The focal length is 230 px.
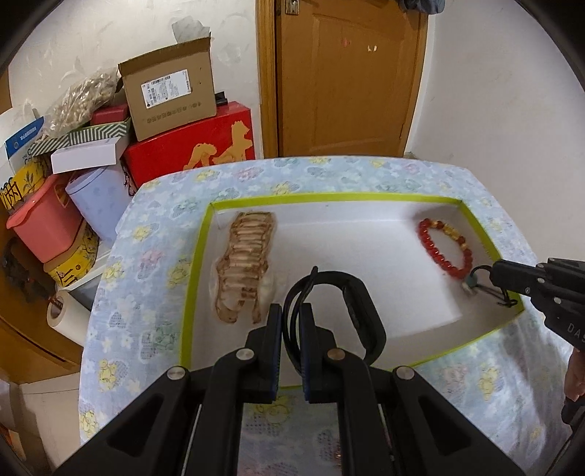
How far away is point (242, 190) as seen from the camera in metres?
0.26

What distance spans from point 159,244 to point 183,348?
5.20 inches

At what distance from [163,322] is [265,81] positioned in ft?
2.66

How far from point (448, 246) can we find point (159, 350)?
0.934 ft

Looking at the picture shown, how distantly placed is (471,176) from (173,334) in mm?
510

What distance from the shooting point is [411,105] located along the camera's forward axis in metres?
0.93

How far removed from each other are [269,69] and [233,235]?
30.28 inches

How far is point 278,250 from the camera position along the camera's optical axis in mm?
195

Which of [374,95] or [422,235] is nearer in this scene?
[422,235]

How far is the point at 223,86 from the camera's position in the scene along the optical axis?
593 millimetres

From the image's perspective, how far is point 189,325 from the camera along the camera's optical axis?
0.13 meters

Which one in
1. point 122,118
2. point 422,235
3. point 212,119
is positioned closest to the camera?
point 422,235

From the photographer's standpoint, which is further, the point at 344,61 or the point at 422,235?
the point at 344,61

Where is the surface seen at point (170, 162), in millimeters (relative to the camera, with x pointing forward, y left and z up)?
(555, 347, 259)

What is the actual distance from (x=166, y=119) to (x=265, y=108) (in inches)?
15.22

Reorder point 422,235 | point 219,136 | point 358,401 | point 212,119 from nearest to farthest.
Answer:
1. point 358,401
2. point 422,235
3. point 212,119
4. point 219,136

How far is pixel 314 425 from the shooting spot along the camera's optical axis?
10.9 centimetres

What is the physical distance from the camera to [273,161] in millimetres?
295

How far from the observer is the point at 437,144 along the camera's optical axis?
1002mm

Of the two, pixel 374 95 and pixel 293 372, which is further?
pixel 374 95

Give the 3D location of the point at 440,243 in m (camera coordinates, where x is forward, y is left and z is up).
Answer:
(0.198, -0.160, 0.008)

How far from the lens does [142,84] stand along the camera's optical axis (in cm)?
35.7

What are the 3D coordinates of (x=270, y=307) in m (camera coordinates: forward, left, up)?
(0.113, 0.010, -0.029)
